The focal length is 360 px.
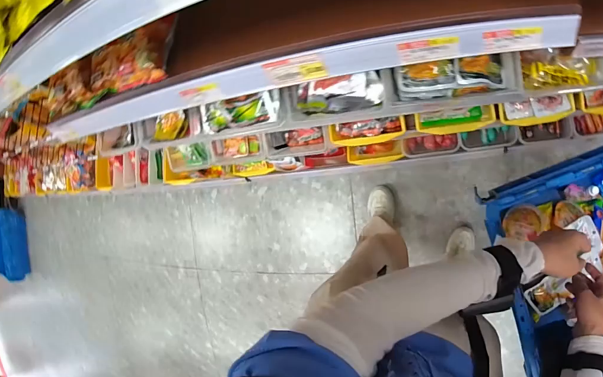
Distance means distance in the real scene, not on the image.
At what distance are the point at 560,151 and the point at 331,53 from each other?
3.473ft

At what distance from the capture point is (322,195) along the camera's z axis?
1.385m

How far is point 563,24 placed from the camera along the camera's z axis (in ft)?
0.873

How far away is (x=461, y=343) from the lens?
0.433 meters

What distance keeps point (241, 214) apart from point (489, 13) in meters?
1.333

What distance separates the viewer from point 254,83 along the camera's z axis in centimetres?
42.2

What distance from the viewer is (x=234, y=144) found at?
3.024 feet

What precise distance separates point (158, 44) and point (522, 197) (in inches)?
21.75

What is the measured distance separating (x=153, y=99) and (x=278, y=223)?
3.314 feet

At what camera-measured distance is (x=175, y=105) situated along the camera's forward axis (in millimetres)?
482

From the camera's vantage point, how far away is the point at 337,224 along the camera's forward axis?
4.435 feet

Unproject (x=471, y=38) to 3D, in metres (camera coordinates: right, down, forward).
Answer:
(0.167, -0.151, 0.315)

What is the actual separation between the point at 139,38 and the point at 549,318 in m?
0.919

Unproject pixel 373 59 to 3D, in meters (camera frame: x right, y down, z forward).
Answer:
(0.073, -0.136, 0.363)

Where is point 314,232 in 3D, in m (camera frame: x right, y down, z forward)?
(0.046, 0.166, 1.389)

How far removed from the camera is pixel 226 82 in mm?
428

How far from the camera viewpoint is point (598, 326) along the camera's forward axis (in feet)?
1.169
